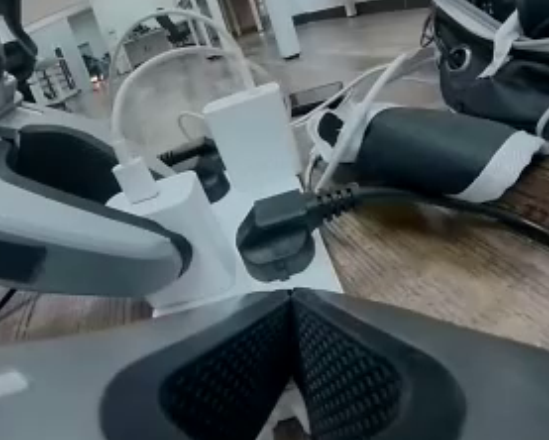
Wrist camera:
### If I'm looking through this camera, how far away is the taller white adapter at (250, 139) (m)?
0.196 m

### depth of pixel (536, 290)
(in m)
0.118 m

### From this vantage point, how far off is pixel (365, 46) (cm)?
69.1 cm

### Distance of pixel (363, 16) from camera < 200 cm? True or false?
true

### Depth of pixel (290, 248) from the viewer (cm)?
14.9 cm

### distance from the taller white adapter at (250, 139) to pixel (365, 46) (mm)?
694 mm

